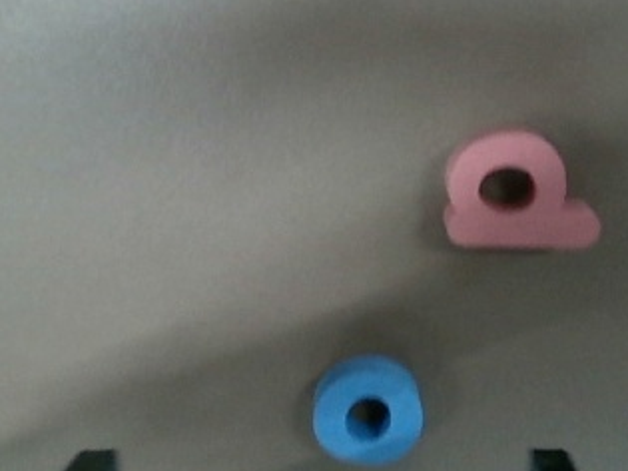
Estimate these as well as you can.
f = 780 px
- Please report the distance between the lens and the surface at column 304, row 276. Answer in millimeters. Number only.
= 173
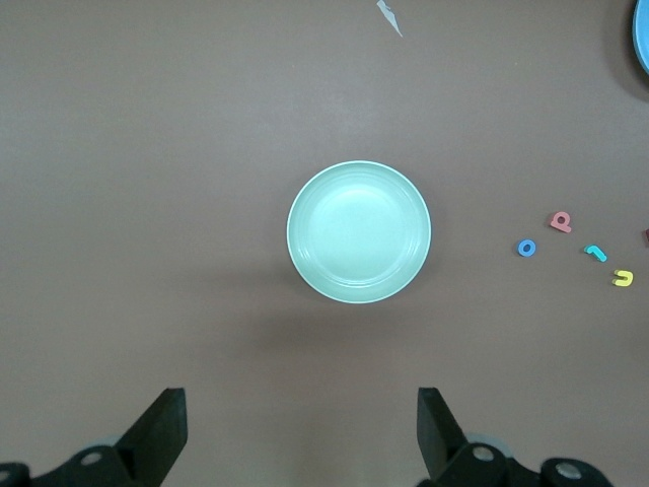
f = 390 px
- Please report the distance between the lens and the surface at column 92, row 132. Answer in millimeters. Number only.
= 534
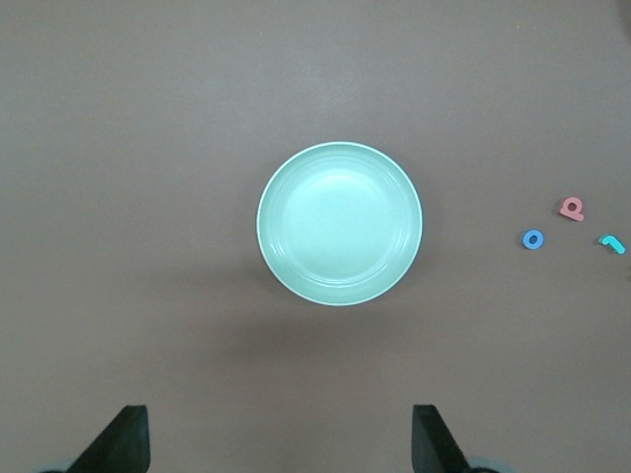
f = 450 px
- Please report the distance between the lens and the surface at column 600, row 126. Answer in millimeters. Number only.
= 550
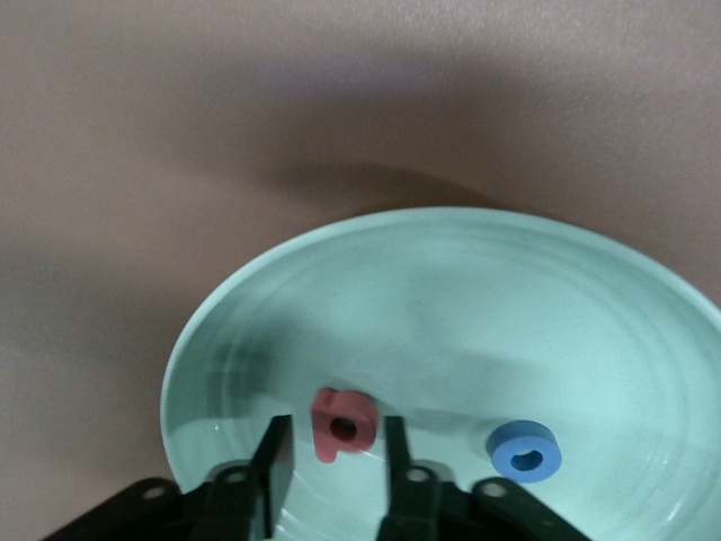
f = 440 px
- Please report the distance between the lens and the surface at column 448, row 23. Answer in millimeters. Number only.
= 108
